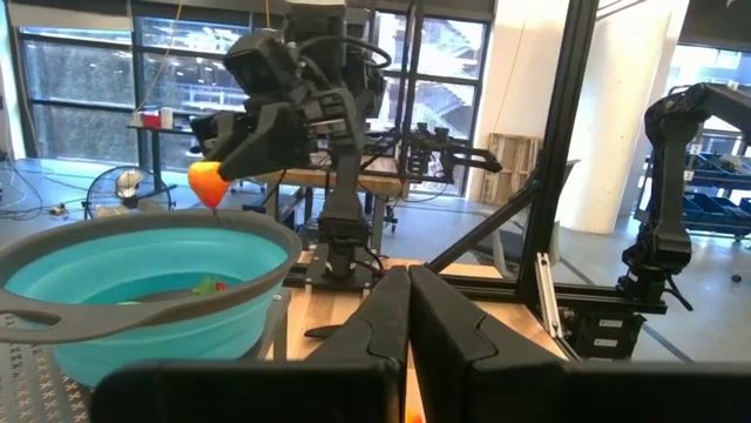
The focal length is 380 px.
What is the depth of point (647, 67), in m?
3.444
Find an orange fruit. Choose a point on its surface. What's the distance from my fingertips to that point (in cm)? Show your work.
Where the fingertips would meet: pixel (413, 281), depth ≈ 11.0 cm
Orange fruit: pixel (208, 182), depth ≈ 28.9 cm
Forward = object depth - fingertip depth = 28.9 - 11.0 = 17.9 cm
Right of the fingertips ≈ -14.0 cm
Down from the fingertips ≈ -4.4 cm
Distance = √(forward² + right² + down²) = √(17.9² + (-14.0)² + (-4.4)²) = 23.1 cm
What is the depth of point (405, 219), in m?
3.781
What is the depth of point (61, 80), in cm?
383.6
